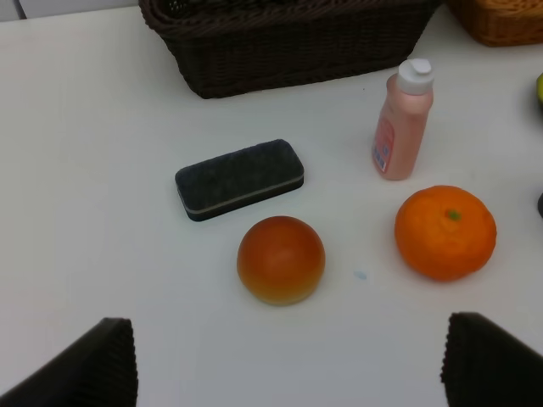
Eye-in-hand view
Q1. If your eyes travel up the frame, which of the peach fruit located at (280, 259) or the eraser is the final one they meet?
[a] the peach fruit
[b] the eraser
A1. [b] the eraser

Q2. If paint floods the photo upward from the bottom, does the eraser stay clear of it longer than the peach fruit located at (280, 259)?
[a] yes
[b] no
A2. [a] yes

